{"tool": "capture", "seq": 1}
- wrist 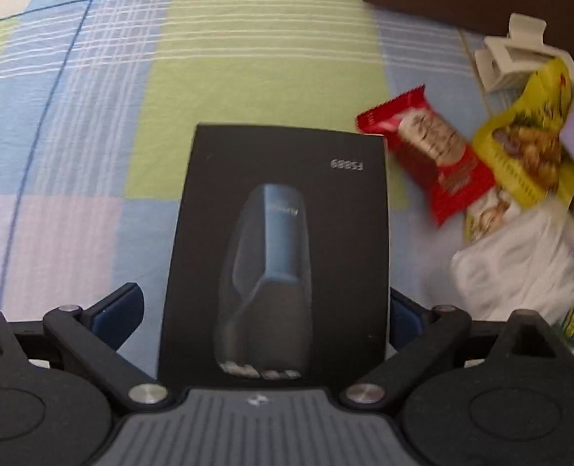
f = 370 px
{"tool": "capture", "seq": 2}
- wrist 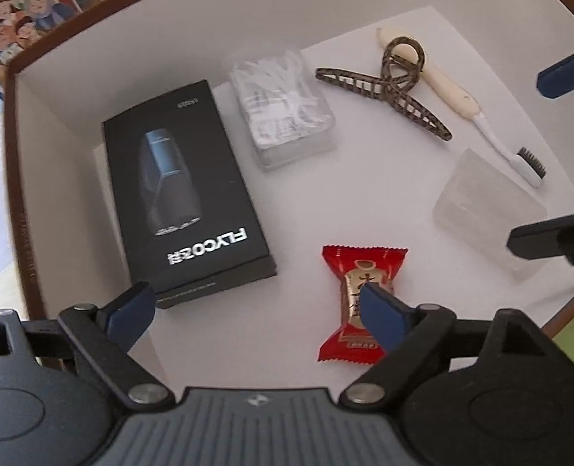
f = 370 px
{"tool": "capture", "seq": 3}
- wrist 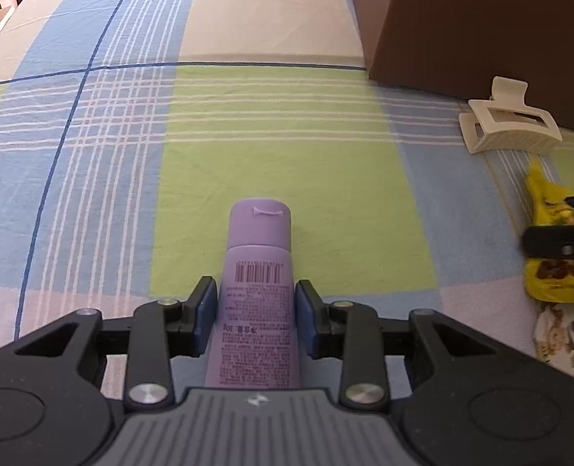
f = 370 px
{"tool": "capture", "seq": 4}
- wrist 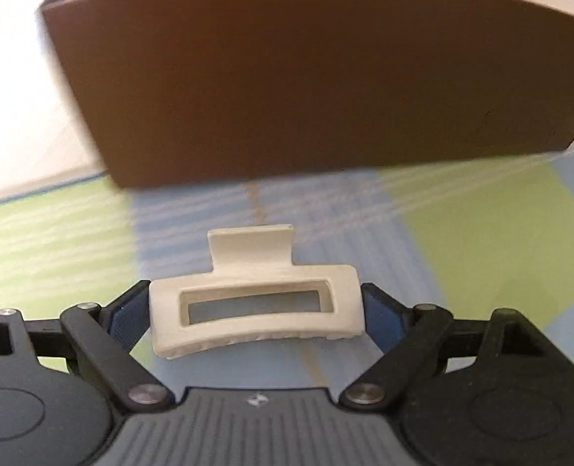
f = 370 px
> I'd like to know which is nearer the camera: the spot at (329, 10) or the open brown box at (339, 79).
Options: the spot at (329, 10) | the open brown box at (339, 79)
the spot at (329, 10)
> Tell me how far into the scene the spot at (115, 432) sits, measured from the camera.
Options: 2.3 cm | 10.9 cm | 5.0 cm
5.0 cm
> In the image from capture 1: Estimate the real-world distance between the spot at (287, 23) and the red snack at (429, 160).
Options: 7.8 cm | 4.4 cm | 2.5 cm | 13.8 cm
13.8 cm
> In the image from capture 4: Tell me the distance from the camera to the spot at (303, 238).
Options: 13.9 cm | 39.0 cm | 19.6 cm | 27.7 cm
19.6 cm
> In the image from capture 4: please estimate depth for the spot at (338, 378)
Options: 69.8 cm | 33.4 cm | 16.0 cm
16.0 cm
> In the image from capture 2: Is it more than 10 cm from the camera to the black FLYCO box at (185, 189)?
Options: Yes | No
Yes
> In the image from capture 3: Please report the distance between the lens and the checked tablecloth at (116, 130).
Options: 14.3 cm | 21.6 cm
21.6 cm
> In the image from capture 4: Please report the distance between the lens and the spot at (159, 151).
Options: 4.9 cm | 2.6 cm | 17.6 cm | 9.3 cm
17.6 cm
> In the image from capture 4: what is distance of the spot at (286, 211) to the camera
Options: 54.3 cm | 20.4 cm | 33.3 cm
20.4 cm
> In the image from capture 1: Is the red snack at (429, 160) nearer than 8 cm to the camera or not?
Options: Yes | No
No
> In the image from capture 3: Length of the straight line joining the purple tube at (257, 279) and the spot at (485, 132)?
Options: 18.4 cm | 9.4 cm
18.4 cm
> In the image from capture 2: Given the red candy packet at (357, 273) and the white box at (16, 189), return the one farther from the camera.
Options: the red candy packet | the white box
the red candy packet
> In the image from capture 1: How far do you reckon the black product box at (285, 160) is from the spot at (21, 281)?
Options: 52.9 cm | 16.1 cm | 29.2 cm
16.1 cm
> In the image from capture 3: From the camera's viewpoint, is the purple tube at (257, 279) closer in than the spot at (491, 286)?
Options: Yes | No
Yes
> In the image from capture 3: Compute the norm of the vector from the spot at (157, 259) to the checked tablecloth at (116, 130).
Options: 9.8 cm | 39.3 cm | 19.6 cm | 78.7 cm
9.8 cm
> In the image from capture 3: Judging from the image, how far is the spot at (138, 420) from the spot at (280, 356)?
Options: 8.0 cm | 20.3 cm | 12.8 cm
8.0 cm
